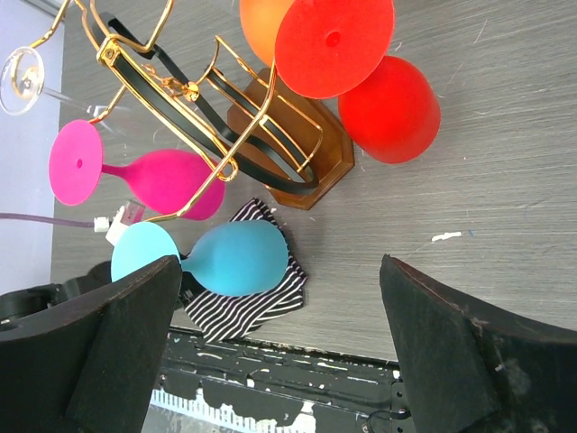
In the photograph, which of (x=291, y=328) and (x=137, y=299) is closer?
(x=137, y=299)

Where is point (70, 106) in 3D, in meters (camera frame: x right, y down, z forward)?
(-0.489, -0.261, 0.805)

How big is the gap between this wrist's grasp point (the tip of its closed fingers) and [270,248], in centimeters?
22.2

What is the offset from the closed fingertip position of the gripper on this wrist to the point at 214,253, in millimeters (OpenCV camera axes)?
(-62, 12, 178)

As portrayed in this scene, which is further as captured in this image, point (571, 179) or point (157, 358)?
point (571, 179)

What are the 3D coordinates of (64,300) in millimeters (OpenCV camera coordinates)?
(-233, 85, 373)

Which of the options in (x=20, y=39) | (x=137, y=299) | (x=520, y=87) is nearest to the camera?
(x=137, y=299)

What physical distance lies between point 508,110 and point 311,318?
0.345 m

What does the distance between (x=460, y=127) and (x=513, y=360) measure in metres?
0.405

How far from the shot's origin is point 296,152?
1.564 feet

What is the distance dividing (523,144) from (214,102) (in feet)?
1.469

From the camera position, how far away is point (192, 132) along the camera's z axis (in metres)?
0.261

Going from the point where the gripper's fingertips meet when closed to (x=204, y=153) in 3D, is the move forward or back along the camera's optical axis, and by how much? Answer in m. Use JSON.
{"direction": "forward", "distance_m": 0.113}

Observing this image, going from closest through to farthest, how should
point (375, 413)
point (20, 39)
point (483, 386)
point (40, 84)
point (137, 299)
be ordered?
point (483, 386)
point (137, 299)
point (40, 84)
point (375, 413)
point (20, 39)

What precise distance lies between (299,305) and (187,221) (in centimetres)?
24.9

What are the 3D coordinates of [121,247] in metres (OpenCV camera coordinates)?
(-0.130, 0.022, 0.282)

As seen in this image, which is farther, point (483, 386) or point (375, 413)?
point (375, 413)

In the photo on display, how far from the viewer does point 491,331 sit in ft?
0.233

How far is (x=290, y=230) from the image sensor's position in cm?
50.8

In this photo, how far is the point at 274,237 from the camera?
382mm

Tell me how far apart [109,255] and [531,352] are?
75.4 centimetres

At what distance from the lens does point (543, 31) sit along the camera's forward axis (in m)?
0.376

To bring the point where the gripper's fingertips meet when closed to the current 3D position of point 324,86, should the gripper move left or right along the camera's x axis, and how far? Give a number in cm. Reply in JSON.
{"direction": "right", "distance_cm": 2.6}

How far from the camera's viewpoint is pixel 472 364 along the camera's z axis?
7.6cm

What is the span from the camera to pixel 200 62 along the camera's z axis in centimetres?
61.5

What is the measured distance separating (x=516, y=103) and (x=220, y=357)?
520 millimetres

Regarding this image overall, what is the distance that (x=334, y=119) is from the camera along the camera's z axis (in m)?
0.476
